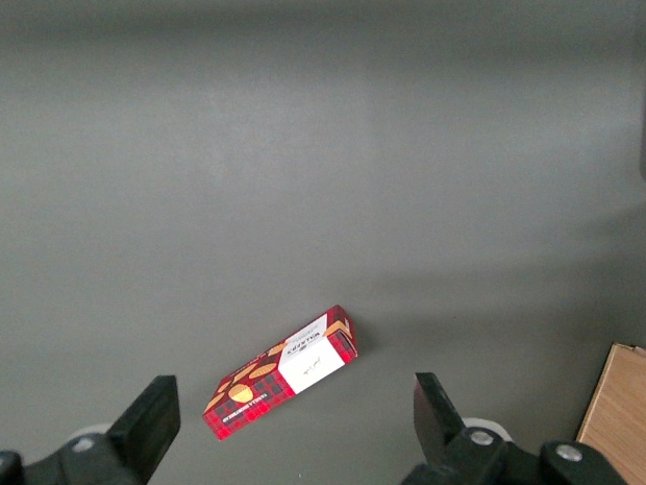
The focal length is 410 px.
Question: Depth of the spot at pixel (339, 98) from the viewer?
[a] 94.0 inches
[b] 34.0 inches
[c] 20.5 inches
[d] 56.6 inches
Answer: c

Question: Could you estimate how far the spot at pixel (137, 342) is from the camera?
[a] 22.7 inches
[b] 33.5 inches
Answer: a

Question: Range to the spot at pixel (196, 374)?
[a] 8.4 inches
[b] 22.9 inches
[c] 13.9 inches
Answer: b

